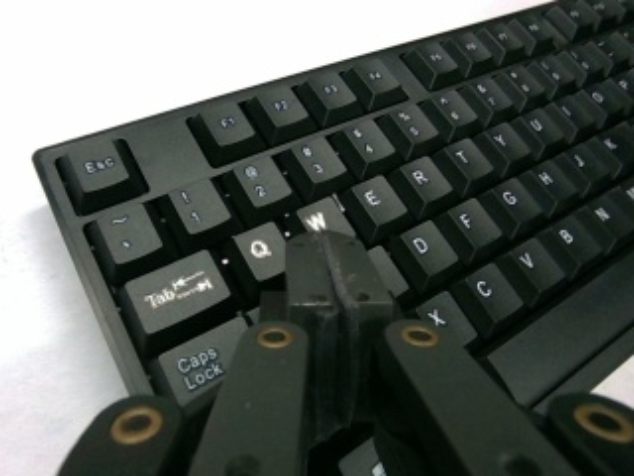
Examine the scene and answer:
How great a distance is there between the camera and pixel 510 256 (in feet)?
0.429

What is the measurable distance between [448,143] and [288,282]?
9.5 cm

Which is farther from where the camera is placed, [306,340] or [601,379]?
[601,379]

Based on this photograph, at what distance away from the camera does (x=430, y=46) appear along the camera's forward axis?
0.537 feet

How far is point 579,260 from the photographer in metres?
0.136

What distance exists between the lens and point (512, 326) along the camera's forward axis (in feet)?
0.416

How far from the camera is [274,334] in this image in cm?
7.0

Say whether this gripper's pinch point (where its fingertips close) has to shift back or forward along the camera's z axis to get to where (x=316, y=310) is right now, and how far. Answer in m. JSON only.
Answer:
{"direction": "back", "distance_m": 0.039}

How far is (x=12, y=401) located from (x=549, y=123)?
188 millimetres

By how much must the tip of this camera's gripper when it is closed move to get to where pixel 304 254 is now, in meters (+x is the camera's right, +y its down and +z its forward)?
(-0.004, -0.004, -0.024)

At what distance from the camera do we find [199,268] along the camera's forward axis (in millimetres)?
104

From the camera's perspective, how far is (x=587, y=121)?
0.545 feet

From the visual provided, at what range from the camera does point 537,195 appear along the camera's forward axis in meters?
0.145

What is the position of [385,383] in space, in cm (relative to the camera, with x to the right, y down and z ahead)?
(1.1, 2.3, 7.0)

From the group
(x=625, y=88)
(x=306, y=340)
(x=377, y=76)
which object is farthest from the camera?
(x=625, y=88)

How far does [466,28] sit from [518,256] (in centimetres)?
10.3

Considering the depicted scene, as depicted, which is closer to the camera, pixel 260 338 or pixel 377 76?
pixel 260 338

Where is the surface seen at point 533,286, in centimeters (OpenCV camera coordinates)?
(6.2, 1.4, 12.8)

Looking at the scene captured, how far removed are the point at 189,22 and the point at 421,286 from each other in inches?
5.56

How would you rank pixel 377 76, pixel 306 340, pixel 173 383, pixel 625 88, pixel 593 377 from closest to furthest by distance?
pixel 306 340
pixel 173 383
pixel 593 377
pixel 377 76
pixel 625 88

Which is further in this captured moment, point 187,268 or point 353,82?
point 353,82

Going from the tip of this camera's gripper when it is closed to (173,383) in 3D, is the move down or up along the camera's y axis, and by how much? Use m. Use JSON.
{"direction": "down", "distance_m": 0.024}

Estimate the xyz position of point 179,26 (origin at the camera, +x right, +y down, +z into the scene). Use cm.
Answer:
(-5.7, -8.7, 17.2)

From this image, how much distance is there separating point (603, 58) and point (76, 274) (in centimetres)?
21.8

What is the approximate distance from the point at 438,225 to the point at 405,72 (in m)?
0.063

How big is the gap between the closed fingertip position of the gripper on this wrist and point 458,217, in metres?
0.047

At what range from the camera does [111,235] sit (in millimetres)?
103
